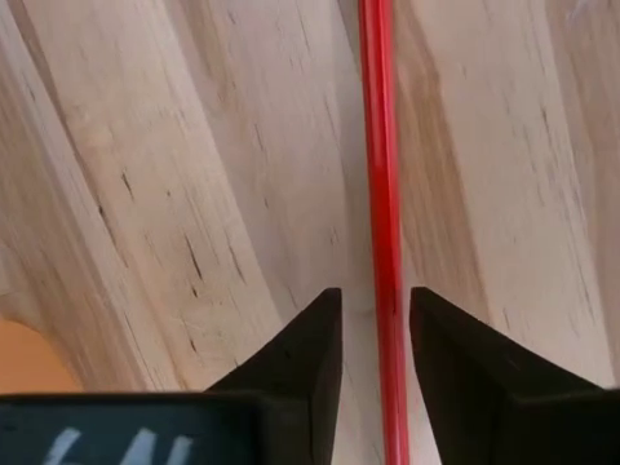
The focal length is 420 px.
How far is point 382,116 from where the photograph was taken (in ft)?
0.334

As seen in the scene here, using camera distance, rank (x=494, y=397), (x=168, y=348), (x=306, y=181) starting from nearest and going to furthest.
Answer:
(x=494, y=397)
(x=306, y=181)
(x=168, y=348)

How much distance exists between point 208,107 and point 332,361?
78 millimetres

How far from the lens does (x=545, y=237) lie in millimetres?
102

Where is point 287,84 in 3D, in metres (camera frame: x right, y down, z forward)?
(-0.006, -0.039, 0.110)

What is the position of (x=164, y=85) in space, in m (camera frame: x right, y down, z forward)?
(-0.040, -0.041, 0.119)

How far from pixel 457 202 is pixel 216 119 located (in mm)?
69

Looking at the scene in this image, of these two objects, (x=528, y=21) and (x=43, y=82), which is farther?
(x=43, y=82)

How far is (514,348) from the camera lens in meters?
0.070

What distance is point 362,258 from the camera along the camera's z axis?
0.117 m

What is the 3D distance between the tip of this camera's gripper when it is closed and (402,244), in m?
0.017

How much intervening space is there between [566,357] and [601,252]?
3.1 cm

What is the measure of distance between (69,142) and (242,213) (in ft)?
0.193

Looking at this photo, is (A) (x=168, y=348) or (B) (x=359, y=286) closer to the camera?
(B) (x=359, y=286)

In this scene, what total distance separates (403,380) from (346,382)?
18 millimetres

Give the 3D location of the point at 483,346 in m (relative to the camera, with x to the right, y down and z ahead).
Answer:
(0.030, 0.020, 0.071)

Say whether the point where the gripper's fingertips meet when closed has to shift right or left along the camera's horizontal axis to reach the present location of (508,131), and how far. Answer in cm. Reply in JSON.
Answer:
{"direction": "right", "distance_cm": 3.0}

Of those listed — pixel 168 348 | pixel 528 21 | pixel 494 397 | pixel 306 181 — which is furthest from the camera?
pixel 168 348

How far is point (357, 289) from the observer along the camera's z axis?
0.120 metres

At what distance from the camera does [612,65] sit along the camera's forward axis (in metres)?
0.089

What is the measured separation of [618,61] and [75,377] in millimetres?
194

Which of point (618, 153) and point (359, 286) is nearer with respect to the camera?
point (618, 153)

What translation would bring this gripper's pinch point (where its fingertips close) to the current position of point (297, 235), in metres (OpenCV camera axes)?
(-0.022, -0.018, 0.013)

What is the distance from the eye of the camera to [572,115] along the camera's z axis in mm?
94

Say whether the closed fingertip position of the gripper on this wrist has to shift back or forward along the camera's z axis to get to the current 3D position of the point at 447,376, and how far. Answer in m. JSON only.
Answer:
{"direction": "back", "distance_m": 0.031}

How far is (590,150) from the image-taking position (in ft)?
0.310

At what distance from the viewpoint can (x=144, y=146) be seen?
0.414ft
